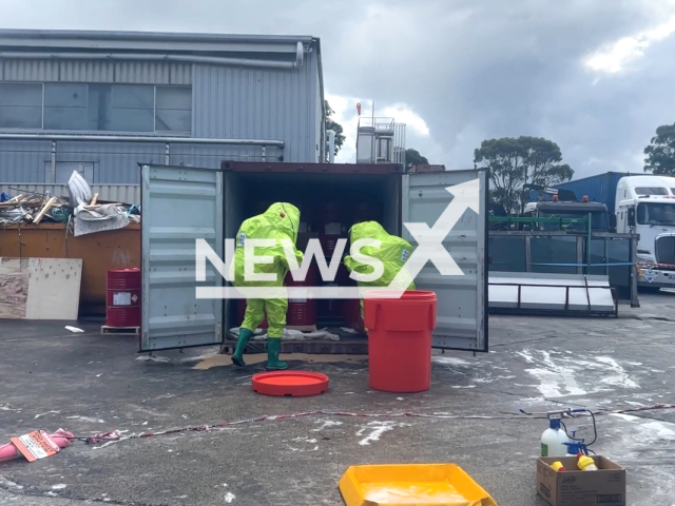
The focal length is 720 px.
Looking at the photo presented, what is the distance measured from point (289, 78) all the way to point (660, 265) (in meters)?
12.0

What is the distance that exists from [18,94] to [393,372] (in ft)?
46.6

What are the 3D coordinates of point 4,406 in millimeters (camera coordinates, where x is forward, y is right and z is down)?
(6328, -2920, 1347)

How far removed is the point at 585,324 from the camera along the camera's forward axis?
13602 millimetres

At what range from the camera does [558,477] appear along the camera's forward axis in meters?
4.04

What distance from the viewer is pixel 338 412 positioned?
6.14 m

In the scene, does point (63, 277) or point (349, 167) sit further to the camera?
point (63, 277)

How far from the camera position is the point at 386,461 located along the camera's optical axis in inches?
192

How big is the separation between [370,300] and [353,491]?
3132 millimetres

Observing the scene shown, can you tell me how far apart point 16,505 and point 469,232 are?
5.69 m

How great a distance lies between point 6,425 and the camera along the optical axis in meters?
5.72

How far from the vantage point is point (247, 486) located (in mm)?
4371

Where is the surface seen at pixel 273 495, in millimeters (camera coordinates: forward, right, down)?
(4230, -374, 1426)

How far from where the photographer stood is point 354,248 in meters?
8.36

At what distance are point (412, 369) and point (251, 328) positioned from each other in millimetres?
1901

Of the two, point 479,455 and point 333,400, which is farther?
point 333,400

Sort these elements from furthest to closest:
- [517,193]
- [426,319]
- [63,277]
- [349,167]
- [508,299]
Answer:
[517,193] → [508,299] → [63,277] → [349,167] → [426,319]

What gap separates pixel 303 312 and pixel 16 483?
5939 millimetres

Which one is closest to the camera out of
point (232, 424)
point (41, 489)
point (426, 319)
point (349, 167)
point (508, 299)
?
point (41, 489)

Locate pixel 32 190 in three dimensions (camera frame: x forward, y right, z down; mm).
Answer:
(15812, -6695, -1376)

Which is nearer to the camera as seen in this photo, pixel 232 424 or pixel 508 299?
pixel 232 424

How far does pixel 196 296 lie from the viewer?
28.5 feet

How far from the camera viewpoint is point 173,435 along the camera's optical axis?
543cm
